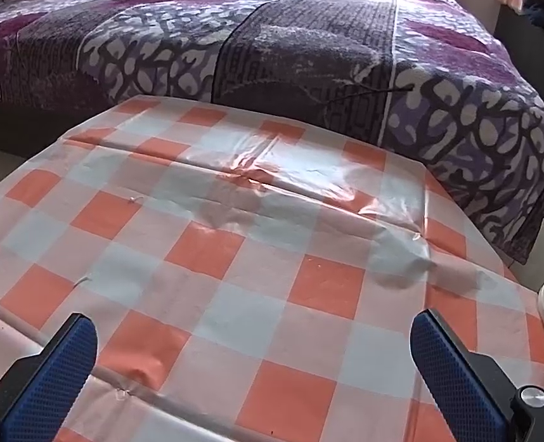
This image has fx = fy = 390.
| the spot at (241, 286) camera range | 32.0 centimetres |
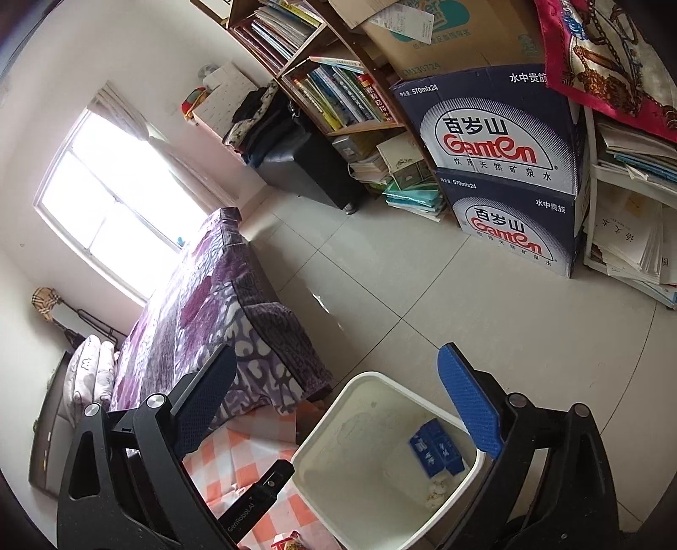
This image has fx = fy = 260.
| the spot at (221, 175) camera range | 205.2 centimetres |
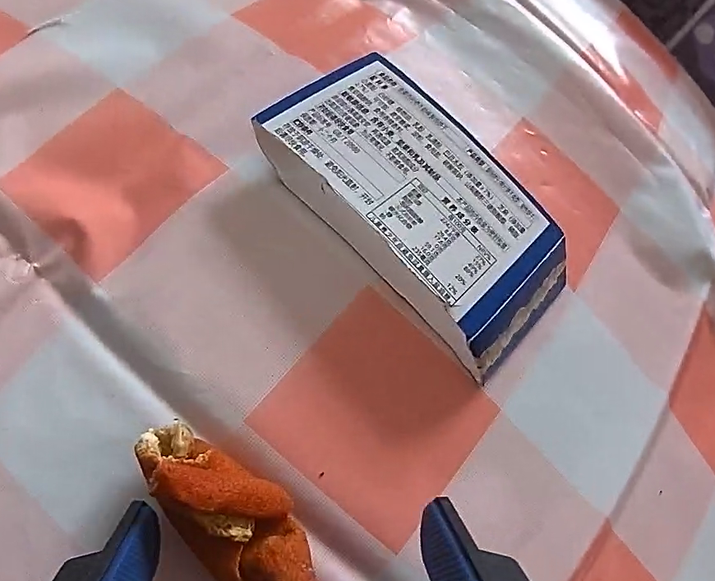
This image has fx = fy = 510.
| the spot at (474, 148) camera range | 16.0 centimetres |
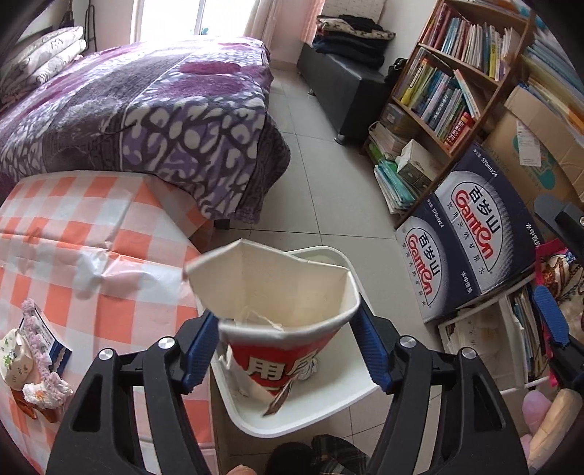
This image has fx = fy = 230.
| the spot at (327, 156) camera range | 97.0 centimetres |
